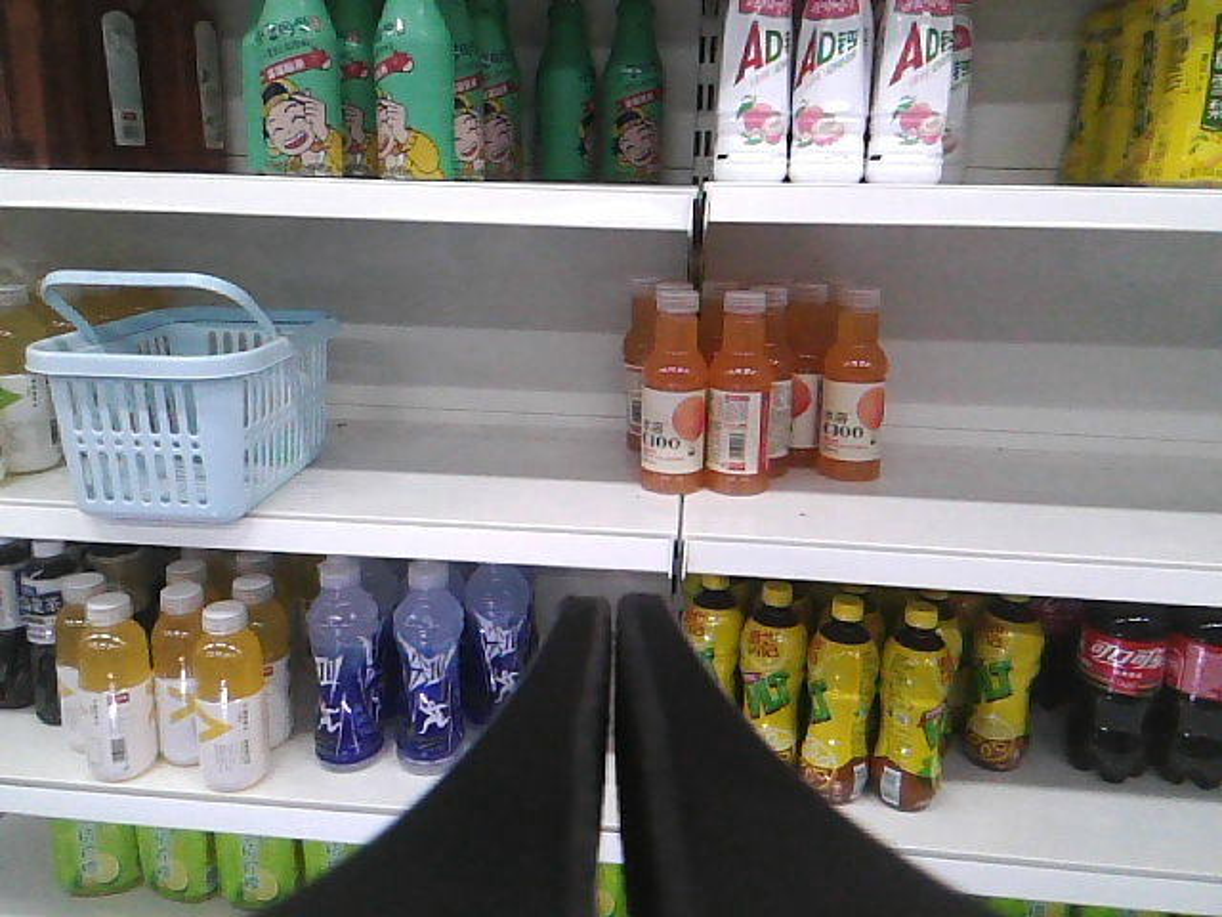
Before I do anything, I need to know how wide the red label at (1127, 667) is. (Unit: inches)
Approx. 2.2in
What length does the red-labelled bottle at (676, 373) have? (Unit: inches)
Approx. 7.6in
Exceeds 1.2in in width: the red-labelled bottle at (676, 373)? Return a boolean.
True
